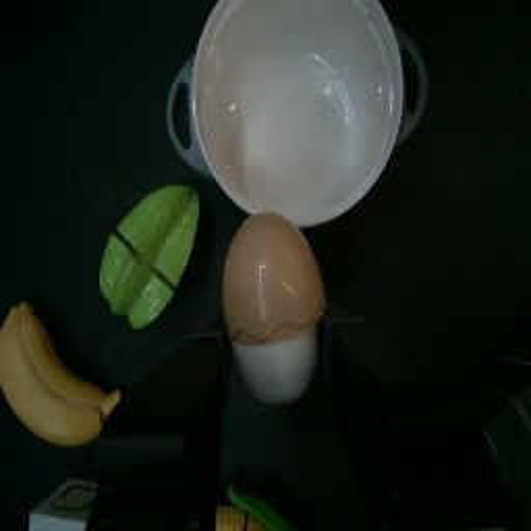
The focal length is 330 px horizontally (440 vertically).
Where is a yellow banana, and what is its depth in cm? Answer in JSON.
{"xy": [50, 382], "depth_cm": 20.9}
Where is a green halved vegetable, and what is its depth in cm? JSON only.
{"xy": [150, 254], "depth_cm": 19.9}
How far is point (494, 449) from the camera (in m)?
0.179
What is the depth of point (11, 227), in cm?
24.2
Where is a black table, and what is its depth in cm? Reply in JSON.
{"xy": [467, 249], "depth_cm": 22.5}
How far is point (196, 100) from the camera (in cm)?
18.4
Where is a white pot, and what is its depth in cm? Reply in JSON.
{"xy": [301, 104], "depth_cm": 23.1}
